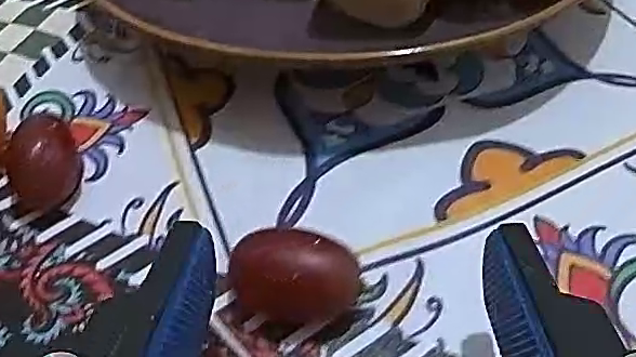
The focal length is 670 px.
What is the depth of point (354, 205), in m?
0.159
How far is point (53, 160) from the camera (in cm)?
15.8
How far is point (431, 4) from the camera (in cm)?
19.4
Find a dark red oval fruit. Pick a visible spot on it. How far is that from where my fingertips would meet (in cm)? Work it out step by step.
Where the fingertips would meet: at (349, 264), depth ≈ 12.9 cm
Dark red oval fruit: at (295, 277), depth ≈ 12.8 cm
Forward = object depth − fingertip depth = 12.8 − 12.9 = -0.1 cm
Right of the fingertips ≈ -1.0 cm
Down from the fingertips ≈ 0.3 cm
Straight-line distance = √(forward² + right² + down²) = √((-0.1)² + (-1.0)² + 0.3²) = 1.0 cm
